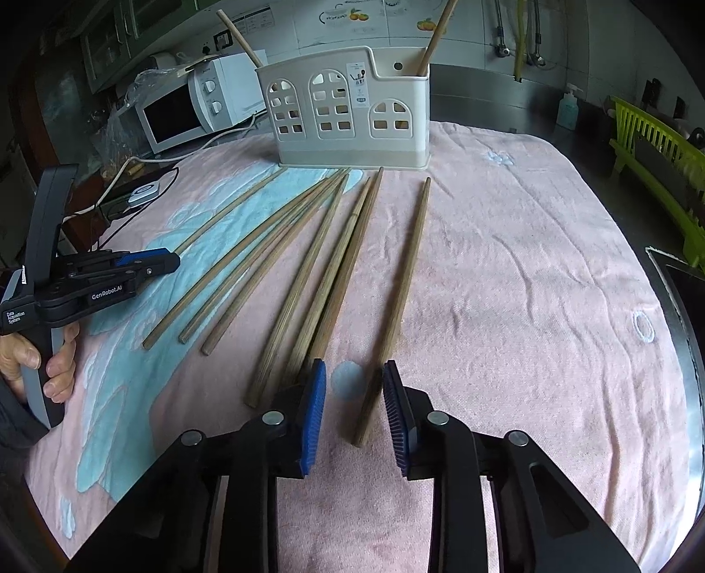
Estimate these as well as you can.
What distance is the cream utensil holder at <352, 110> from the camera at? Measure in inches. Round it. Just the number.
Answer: 9
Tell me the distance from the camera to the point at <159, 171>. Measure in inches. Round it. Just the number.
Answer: 22
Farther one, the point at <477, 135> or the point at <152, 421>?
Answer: point at <477, 135>
